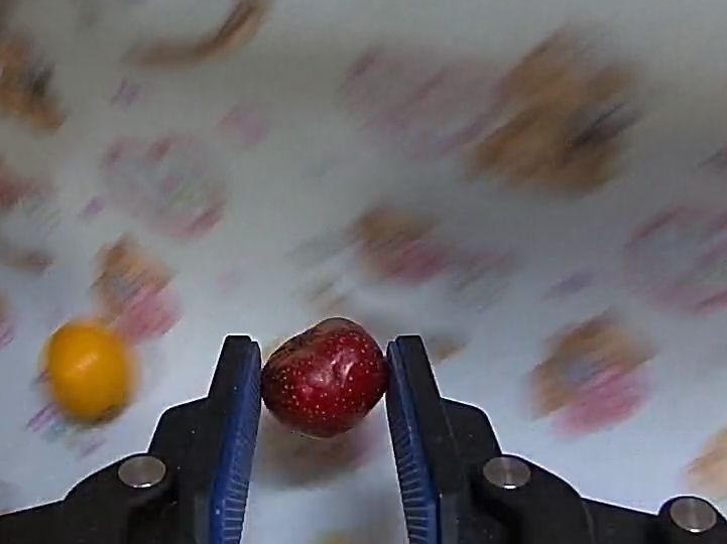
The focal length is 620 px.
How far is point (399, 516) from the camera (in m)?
0.14
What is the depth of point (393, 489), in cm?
14.1
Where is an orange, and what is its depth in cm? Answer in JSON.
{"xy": [84, 358], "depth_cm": 15.5}
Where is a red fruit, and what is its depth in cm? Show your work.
Pixel: (325, 376)
Edges: (283, 420), (369, 334)
Apparent size = sqrt((369 - 283)**2 + (420 - 334)**2) = 122 px
Physical size ~ 2.4 cm
Depth = focal length * physical size / apparent size = 620 * 2.4 / 122 = 12.2 cm
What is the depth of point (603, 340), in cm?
13.3
